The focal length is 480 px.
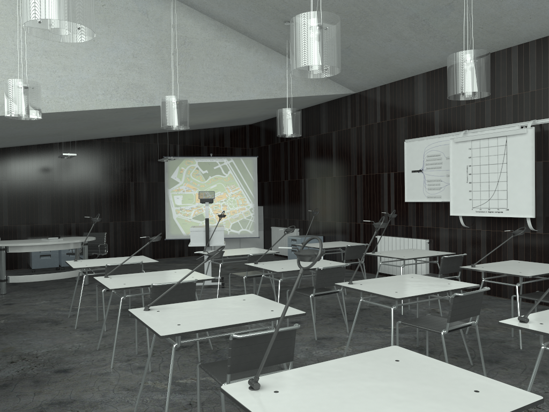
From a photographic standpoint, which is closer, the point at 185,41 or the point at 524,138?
the point at 524,138

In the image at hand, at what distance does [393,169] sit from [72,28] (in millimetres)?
6129

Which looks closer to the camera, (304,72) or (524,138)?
(304,72)

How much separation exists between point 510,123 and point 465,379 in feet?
17.0

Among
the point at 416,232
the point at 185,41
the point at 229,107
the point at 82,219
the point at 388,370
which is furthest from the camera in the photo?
the point at 82,219

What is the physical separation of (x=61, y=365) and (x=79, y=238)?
4.13 meters

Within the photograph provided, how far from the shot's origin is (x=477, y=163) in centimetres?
627

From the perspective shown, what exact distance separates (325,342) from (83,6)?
3.38 metres

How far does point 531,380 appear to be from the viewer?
2565 mm

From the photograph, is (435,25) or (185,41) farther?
(185,41)

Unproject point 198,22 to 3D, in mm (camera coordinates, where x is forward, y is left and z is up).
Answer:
(7138, 1147, 2749)

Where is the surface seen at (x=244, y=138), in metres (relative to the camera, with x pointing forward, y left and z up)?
(12.00, 0.76, 1.70)

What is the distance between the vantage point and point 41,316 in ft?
18.3

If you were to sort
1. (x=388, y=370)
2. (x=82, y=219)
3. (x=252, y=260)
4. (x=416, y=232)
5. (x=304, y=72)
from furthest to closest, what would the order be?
(x=82, y=219) > (x=416, y=232) > (x=252, y=260) > (x=304, y=72) > (x=388, y=370)

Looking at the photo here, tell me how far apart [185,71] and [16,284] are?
4.44 meters

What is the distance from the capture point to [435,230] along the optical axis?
282 inches

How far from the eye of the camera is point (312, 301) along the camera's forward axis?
20.3ft

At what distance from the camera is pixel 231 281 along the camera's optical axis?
7.75 metres

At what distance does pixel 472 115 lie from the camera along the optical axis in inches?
260

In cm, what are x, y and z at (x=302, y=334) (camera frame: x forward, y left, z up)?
(472, -28, -127)

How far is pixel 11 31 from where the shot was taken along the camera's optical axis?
5.85 meters

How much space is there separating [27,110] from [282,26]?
376 cm

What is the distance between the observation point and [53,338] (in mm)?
4669
